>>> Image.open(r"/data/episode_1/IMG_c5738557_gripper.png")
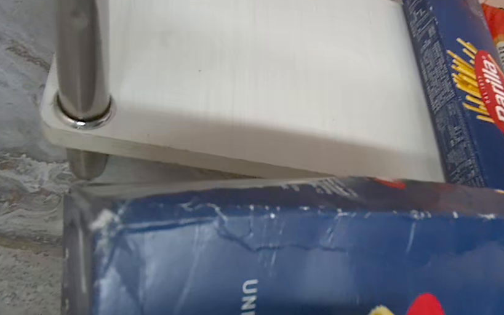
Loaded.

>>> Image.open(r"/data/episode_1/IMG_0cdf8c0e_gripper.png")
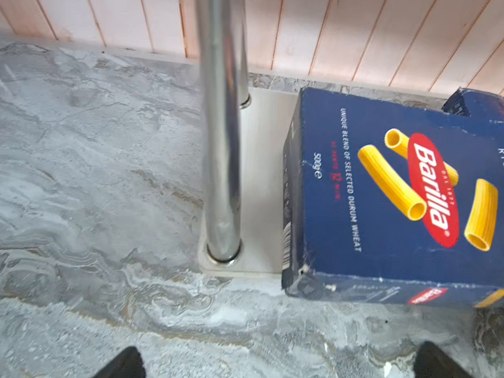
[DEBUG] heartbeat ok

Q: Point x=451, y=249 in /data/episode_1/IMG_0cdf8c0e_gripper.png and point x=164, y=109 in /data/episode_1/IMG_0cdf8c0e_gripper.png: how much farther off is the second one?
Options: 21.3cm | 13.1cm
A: 21.3cm
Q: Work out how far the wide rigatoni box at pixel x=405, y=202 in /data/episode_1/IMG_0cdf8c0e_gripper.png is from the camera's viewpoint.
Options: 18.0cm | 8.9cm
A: 18.0cm
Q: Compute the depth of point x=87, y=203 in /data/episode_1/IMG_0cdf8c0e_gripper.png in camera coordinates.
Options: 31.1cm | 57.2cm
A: 31.1cm
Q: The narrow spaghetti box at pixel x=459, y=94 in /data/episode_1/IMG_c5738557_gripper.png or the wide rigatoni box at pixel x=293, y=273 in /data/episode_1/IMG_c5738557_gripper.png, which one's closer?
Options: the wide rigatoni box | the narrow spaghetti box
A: the wide rigatoni box
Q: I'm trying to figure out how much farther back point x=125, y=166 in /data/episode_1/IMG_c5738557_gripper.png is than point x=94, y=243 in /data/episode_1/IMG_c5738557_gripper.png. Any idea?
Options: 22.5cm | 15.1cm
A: 22.5cm
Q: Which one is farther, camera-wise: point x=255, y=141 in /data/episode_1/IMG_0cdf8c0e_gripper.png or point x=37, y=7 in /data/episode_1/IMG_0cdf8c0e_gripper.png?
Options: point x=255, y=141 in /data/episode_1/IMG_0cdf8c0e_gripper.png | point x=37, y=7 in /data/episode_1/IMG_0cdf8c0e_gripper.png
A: point x=37, y=7 in /data/episode_1/IMG_0cdf8c0e_gripper.png
